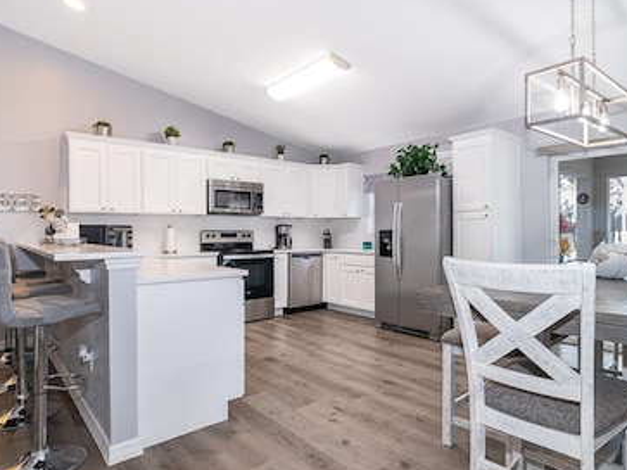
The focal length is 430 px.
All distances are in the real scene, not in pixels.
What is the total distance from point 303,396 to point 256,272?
274cm

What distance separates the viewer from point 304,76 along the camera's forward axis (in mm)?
4162

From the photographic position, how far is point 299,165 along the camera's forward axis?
19.9 ft

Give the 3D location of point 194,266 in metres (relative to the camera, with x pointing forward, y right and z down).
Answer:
(2.57, -0.68, 0.19)

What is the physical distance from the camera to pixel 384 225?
4868mm

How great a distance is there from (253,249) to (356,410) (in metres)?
3.65

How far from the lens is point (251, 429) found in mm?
2392

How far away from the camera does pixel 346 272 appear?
5.72 m

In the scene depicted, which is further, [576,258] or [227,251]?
[227,251]

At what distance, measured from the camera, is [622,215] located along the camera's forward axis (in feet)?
12.8

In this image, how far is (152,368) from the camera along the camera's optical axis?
2271 millimetres

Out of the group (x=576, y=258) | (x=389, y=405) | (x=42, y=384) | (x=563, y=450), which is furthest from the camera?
(x=576, y=258)

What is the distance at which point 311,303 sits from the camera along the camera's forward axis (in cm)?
594

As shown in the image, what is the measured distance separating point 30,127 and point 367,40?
3420 mm

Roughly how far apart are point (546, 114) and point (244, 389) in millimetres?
3663

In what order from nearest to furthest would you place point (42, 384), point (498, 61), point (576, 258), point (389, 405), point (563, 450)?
point (563, 450)
point (42, 384)
point (389, 405)
point (498, 61)
point (576, 258)

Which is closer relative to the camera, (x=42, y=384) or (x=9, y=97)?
(x=42, y=384)

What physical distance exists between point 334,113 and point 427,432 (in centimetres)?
385

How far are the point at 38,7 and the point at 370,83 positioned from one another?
117 inches

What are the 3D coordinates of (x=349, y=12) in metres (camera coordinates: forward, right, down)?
(3.24, 0.29, -1.65)

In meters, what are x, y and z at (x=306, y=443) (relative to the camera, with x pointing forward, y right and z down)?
(2.20, -0.02, 1.09)
